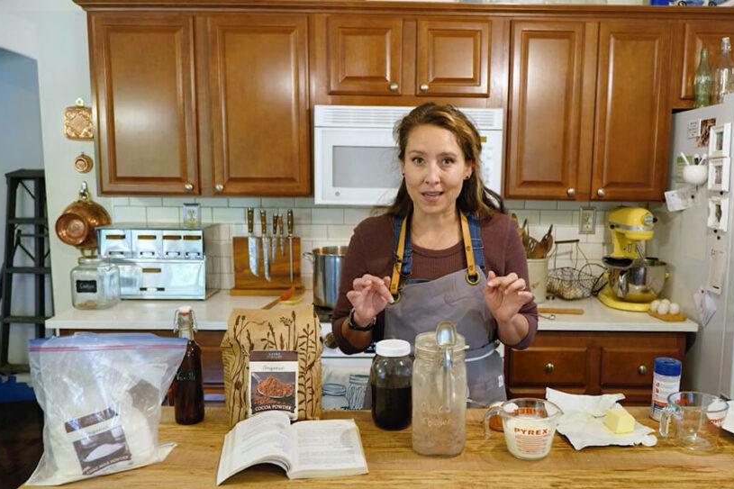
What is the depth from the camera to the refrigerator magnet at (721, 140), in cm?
238.1
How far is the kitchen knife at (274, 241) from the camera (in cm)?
299.4
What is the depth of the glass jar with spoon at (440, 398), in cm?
114.1
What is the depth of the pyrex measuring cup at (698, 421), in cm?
123.9
